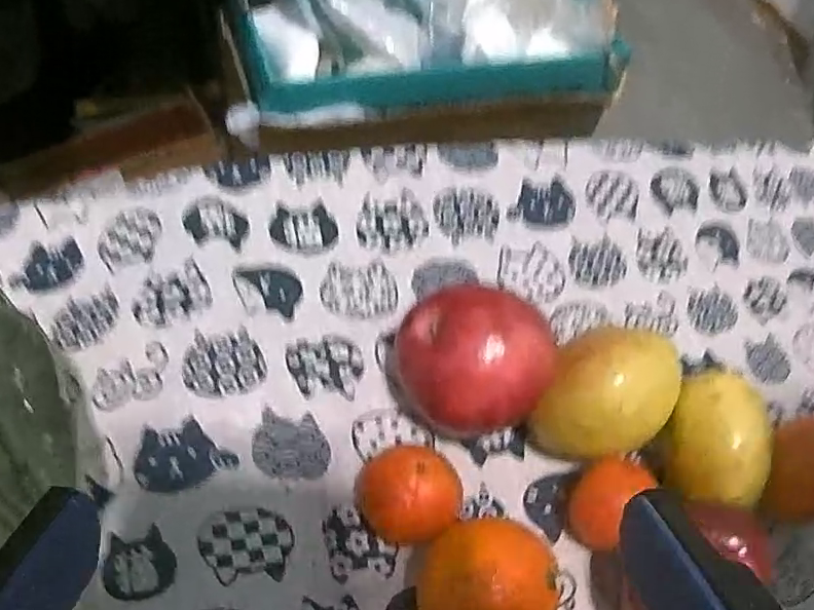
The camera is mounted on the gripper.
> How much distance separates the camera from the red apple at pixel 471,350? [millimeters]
261 millimeters.
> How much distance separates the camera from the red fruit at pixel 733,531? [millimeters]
224 millimeters.
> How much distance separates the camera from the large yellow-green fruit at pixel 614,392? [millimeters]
263 millimeters.
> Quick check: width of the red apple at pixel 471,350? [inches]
2.8 inches.
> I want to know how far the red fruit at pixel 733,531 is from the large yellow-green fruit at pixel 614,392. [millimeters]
85 millimeters.
